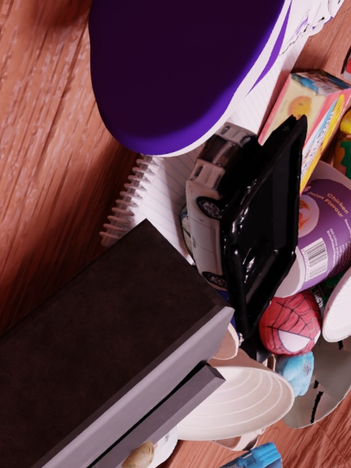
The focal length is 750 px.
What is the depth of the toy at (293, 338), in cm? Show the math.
Edge pixels: (295, 294), (295, 397)
Real size across the line of sight ≈ 11.8 cm
Size in the image = 397 - 294 = 103 px
Depth = focal length * real size / size in the image = 750 * 11.8 / 103 = 85.9 cm
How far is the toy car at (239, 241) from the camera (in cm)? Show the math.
Edge pixels: (253, 136), (236, 332)
Real size across the line of sight ≈ 14.0 cm
Size in the image = sqrt((253 - 236)^2 + (332 - 136)^2) = 197 px
Depth = focal length * real size / size in the image = 750 * 14.0 / 197 = 53.3 cm
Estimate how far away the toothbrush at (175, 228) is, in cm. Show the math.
Edge pixels: (125, 233), (188, 233)
Real size across the line of sight ≈ 4.9 cm
Size in the image = 188 - 125 = 63 px
Depth = focal length * real size / size in the image = 750 * 4.9 / 63 = 58.3 cm
